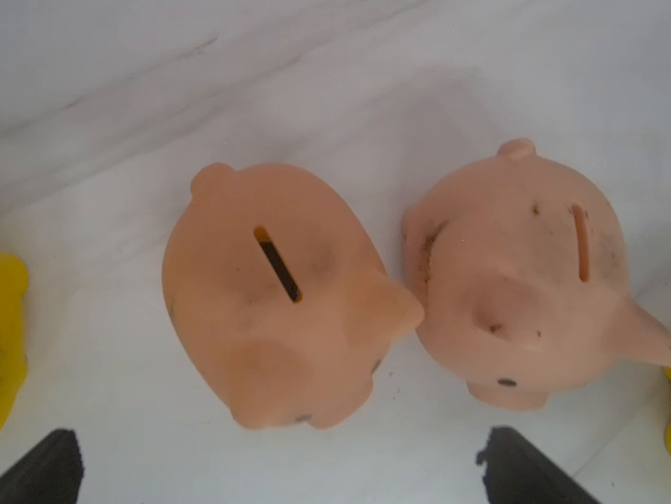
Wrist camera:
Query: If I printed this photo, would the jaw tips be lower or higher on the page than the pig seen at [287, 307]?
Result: lower
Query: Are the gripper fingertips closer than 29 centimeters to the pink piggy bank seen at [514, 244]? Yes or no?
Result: yes
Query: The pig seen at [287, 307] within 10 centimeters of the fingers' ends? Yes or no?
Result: yes
